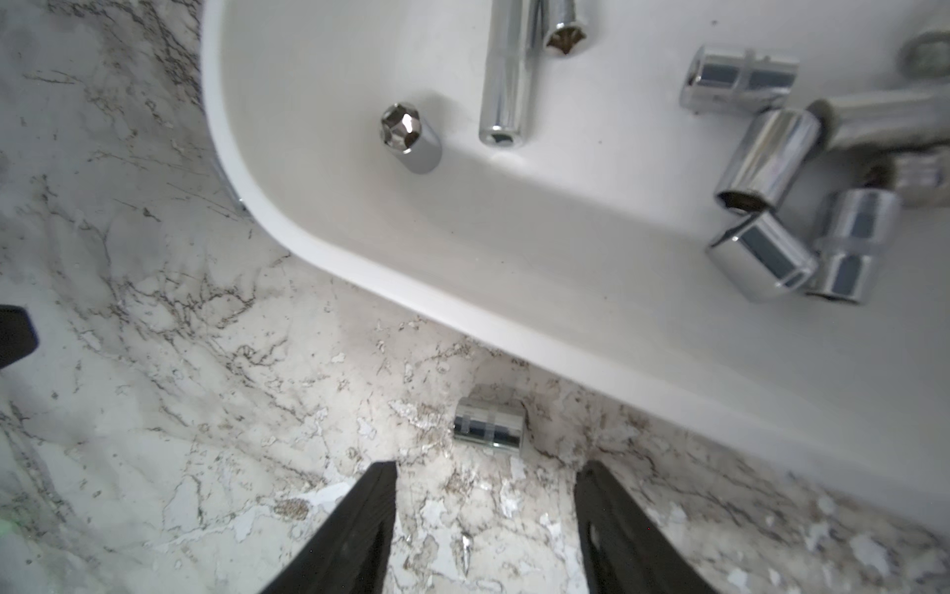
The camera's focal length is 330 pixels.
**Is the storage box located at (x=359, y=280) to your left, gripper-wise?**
yes

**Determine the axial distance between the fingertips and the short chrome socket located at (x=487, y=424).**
approximately 2.3 centimeters

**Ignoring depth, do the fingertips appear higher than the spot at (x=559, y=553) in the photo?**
yes

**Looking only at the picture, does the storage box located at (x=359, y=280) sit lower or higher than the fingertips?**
higher

